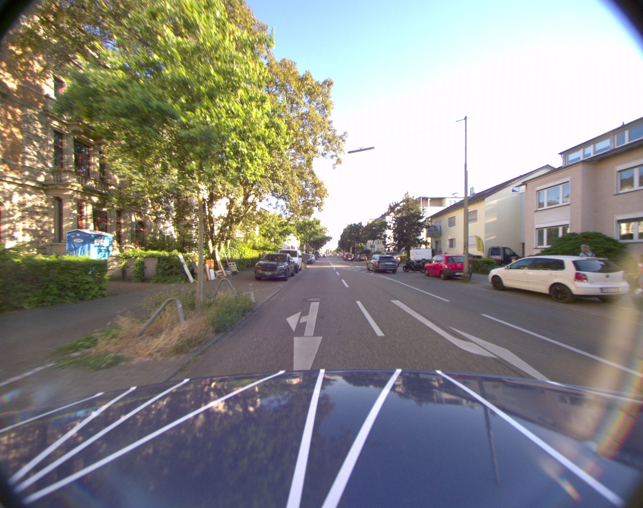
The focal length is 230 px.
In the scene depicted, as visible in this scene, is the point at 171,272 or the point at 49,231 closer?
the point at 171,272

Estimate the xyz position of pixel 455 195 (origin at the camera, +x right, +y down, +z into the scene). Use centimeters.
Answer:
(2573, -1172, 4363)

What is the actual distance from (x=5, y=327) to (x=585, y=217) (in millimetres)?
27273

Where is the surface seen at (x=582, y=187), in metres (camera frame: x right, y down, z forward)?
(17.76, -4.71, 15.45)

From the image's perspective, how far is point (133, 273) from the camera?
422 inches

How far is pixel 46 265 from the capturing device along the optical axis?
598 centimetres

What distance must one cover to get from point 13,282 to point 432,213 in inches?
1902

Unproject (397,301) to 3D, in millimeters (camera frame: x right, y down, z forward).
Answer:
(2468, 1493, 7454)

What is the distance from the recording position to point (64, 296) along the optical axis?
20.3 feet

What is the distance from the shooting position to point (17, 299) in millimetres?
5308

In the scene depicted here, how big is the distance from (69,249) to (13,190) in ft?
11.9

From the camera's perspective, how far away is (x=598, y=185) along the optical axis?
50.0 ft

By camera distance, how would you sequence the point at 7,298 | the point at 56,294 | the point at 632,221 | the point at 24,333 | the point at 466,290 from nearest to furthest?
the point at 24,333 → the point at 7,298 → the point at 56,294 → the point at 466,290 → the point at 632,221

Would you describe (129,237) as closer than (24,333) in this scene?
No

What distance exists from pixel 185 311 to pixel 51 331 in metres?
2.62

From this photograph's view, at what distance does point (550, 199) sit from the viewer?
19191mm

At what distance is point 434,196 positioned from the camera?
43336 millimetres

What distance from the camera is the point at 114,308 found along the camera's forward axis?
257 inches

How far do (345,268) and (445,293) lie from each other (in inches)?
566

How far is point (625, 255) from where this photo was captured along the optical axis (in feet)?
43.4

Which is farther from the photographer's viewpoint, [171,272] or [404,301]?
[171,272]

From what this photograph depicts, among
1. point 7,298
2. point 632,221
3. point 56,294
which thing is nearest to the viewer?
point 7,298

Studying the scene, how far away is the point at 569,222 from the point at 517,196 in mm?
11646
